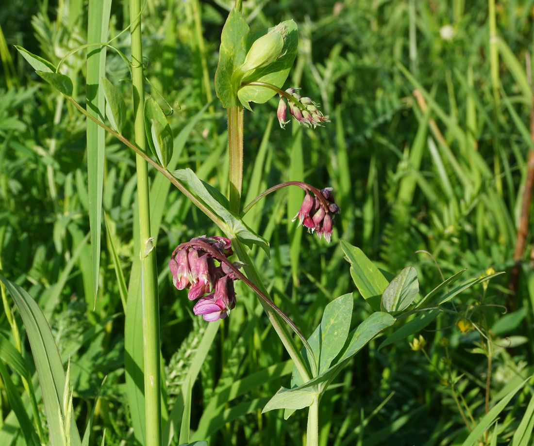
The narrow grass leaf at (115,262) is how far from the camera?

14.0 inches

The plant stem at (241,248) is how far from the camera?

10.7 inches

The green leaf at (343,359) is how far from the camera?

10.3 inches

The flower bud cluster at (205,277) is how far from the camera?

10.1 inches

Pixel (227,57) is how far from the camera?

10.5 inches

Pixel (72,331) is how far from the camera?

15.7 inches

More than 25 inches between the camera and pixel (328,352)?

No

